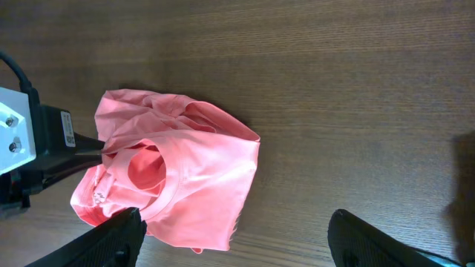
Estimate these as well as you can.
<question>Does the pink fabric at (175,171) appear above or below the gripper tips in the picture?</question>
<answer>Above.</answer>
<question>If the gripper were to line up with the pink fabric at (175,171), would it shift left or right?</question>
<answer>Left.</answer>
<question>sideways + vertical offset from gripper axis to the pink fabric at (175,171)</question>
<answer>63 millimetres to the left; 70 millimetres down.</answer>
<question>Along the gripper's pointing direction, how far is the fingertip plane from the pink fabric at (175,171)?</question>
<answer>139 millimetres.</answer>
